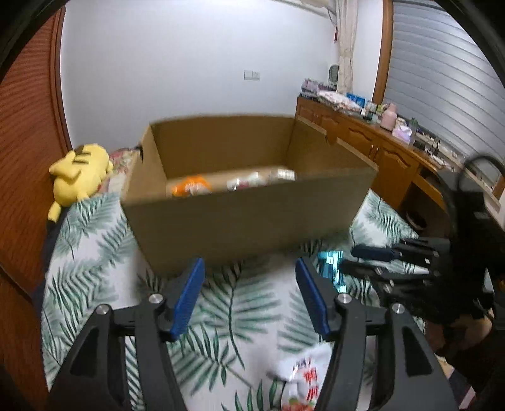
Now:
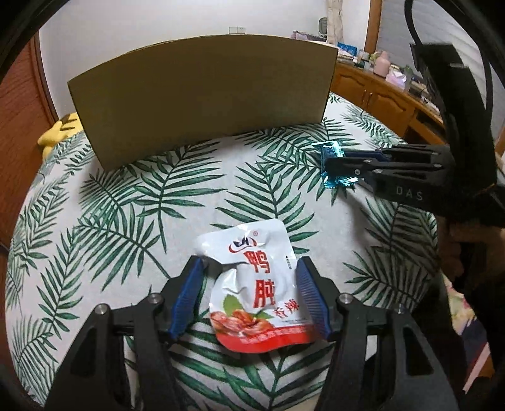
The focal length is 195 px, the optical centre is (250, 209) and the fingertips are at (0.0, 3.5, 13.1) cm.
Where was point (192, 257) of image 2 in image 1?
[267, 374]
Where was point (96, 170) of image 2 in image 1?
[144, 270]
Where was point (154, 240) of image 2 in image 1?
[233, 360]
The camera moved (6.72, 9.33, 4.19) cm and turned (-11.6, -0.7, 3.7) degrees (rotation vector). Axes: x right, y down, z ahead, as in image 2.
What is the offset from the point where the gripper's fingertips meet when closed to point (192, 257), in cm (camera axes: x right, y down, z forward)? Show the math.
In image 1: (267, 374)
Lens distortion: too large to triangulate
Estimated depth ≈ 11.3 cm
Right of the camera ≈ -3.6 cm
Down from the camera ≈ 2.9 cm
From the fingertips = (right, down, depth) - fingertips = (-3.6, 2.9, 11.3) - (0.0, 3.5, 13.1) = (-3.6, -0.6, -1.8) cm
Between the fingers? maybe
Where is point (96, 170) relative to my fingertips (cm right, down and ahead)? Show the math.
In image 1: (144, 270)
Lens distortion: too large to triangulate
Estimated depth ≈ 18.6 cm
Right of the camera ≈ -19.8 cm
Down from the camera ≈ -5.1 cm
From the fingertips = (right, down, depth) - fingertips = (-19.8, -5.1, 18.6) - (0.0, 3.5, 13.1) = (-19.8, -8.6, 5.5) cm
Between the fingers? no
